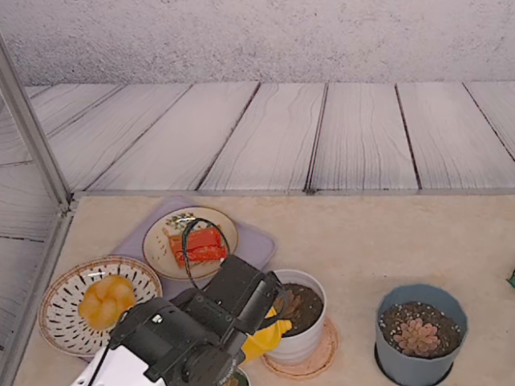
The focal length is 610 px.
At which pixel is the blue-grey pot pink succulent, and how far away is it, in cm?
(421, 332), 89.8 cm
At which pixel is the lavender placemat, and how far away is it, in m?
(255, 249), 1.147 m
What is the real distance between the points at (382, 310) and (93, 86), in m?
0.646
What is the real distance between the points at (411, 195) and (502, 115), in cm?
24.0
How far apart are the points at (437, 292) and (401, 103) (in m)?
0.377
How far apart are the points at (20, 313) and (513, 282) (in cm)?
89.3
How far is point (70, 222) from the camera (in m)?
1.205
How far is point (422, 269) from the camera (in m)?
1.115
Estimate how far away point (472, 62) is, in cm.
104.6
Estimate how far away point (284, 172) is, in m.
1.234
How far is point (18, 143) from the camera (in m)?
1.128
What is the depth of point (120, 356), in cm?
49.6
